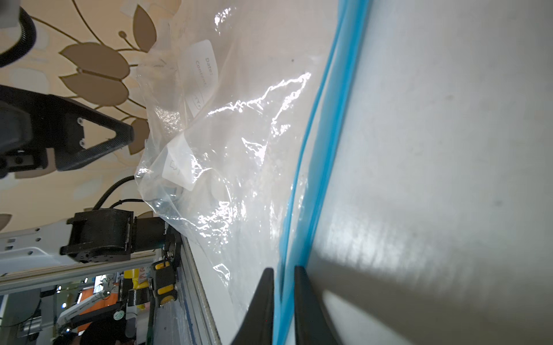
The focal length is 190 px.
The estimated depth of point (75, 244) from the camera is 31.7 cm.
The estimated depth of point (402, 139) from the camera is 6.0 cm.
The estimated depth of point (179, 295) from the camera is 32.4 cm.
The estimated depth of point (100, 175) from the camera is 58.9 cm.
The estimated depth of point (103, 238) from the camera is 32.6 cm.
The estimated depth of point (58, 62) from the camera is 49.3 cm.
